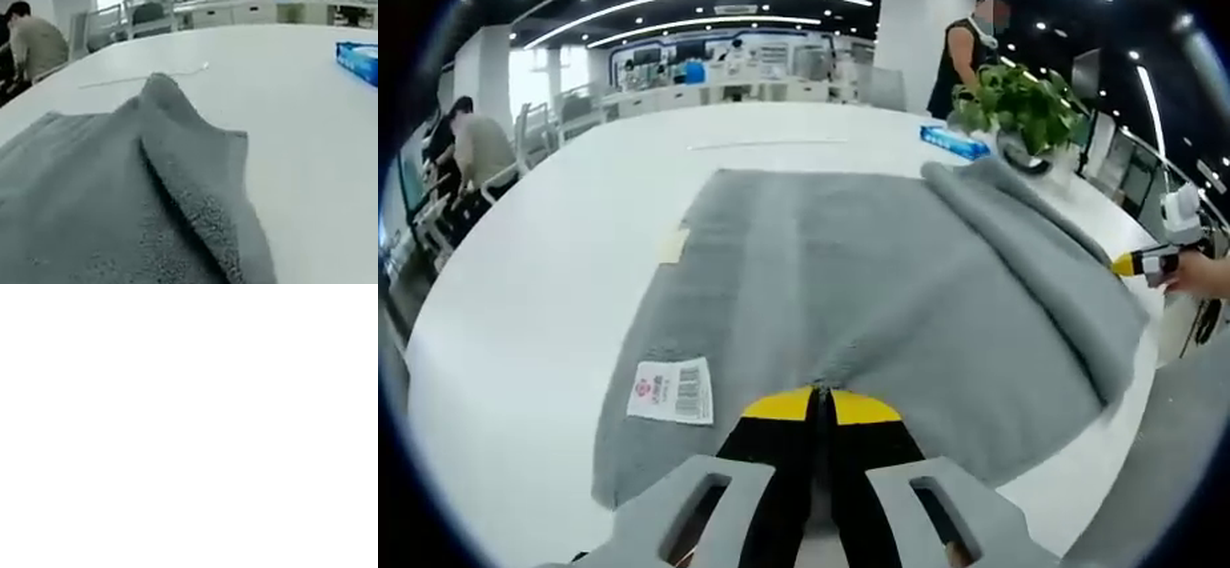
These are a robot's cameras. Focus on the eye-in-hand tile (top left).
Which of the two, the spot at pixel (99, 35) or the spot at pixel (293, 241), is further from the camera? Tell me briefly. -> The spot at pixel (99, 35).
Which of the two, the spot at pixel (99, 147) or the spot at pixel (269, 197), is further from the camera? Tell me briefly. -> The spot at pixel (99, 147).
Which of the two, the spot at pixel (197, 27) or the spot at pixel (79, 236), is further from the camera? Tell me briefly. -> The spot at pixel (197, 27).
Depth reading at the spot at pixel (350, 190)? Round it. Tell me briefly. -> It's roughly 19 cm from the lens.
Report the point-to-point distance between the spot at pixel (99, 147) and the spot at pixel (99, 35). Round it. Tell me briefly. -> Looks like 274 cm.
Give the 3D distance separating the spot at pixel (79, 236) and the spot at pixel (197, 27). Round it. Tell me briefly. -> Straight line: 278 cm.
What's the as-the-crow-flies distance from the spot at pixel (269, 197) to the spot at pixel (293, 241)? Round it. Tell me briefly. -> My estimate is 4 cm.
